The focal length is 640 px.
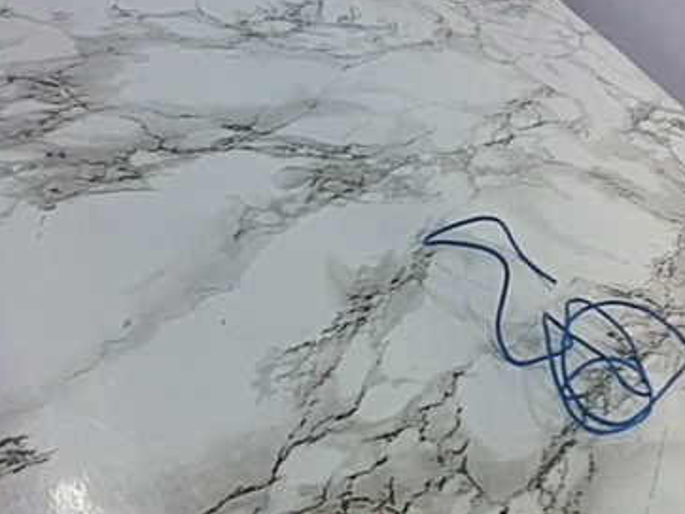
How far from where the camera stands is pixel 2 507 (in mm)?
156

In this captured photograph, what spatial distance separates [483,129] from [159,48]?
7.53 inches

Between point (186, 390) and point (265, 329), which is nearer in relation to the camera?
point (186, 390)

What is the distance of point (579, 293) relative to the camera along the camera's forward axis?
0.952ft

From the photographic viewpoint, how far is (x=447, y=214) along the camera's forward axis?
0.984 ft

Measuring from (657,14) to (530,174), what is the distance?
367mm

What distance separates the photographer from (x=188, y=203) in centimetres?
25.5

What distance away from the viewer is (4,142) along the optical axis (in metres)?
0.245

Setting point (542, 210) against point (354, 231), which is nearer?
point (354, 231)

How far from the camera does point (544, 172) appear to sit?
1.162ft

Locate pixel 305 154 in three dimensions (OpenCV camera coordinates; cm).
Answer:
(-1.8, -4.8, 29.9)

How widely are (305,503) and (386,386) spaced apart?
5.6 centimetres

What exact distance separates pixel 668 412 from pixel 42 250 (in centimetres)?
26.7

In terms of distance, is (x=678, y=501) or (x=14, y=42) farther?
(x=14, y=42)

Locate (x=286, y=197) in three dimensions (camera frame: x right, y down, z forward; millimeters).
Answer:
(-24, -26, 275)

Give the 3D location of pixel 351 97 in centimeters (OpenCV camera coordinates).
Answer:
(0.4, -8.7, 34.3)

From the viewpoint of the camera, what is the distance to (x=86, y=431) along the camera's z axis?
0.180 meters

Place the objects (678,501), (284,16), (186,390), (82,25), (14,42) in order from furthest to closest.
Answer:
(284,16) → (82,25) → (14,42) → (678,501) → (186,390)

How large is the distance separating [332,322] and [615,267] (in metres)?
0.167

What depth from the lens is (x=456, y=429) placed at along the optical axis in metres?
0.220

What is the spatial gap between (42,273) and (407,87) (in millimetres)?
241

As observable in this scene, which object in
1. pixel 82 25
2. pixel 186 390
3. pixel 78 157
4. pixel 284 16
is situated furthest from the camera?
pixel 284 16

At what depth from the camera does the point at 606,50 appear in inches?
21.38
